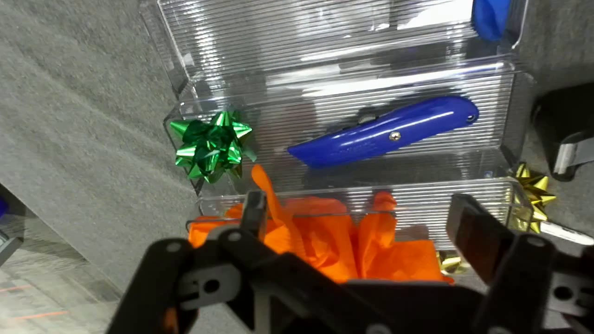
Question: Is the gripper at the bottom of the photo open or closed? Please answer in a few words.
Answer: It is open.

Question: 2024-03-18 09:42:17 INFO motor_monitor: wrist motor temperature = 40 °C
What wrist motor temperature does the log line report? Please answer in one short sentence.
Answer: The log line reports a wrist motor temperature of 40 °C.

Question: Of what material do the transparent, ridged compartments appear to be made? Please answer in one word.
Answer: Plastic

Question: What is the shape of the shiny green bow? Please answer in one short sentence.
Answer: The bow has a starburst shape with many pointed loops.

Question: How far away from the viewer does the green ribbon bow seen at (211, 150) sit (mm)? Number only.
Answer: 268

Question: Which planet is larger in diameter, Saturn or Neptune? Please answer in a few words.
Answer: Saturn is larger.

